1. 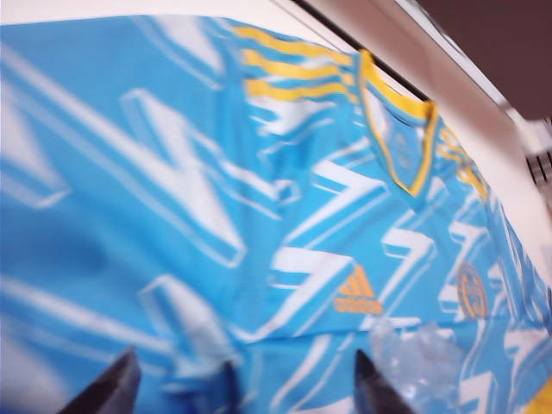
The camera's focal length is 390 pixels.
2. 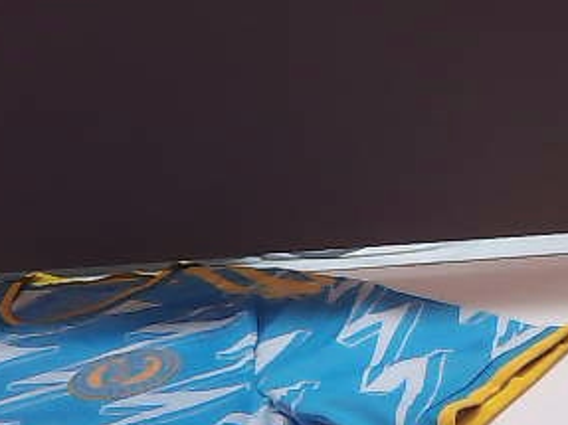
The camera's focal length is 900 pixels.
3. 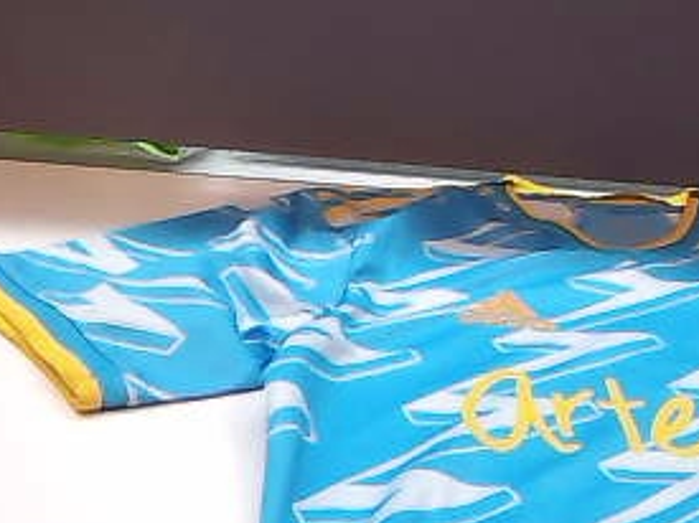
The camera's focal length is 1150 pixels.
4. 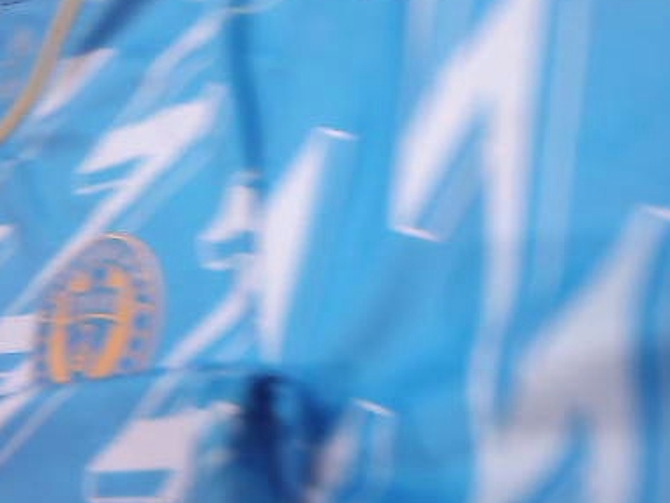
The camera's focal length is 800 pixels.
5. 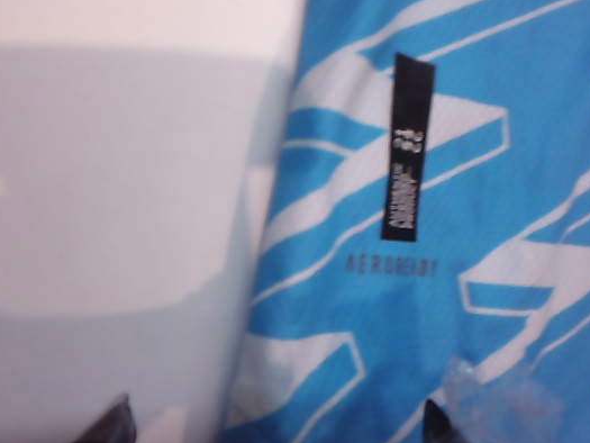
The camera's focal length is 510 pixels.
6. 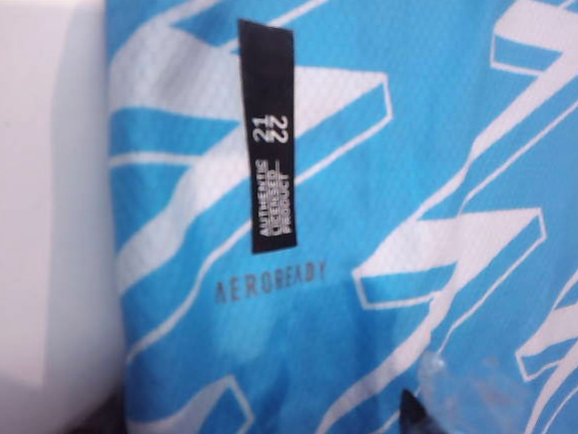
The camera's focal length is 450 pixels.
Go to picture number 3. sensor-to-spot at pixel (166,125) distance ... 75 cm
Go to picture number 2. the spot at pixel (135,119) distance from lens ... 73 cm
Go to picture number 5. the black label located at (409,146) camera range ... 14 cm
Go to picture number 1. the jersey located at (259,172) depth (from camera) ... 23 cm
